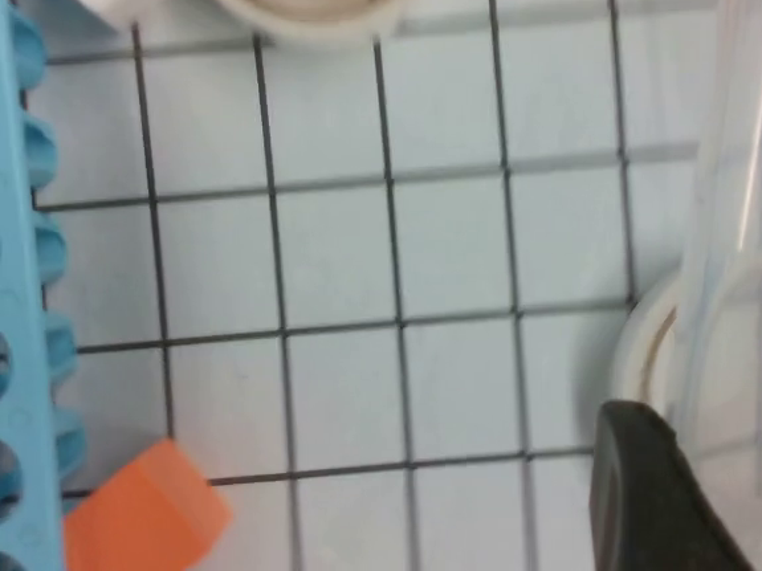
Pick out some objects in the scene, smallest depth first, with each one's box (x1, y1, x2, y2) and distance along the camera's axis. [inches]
orange block: [65, 440, 232, 571]; 9.4 in
white round bowl: [611, 273, 681, 420]; 10.5 in

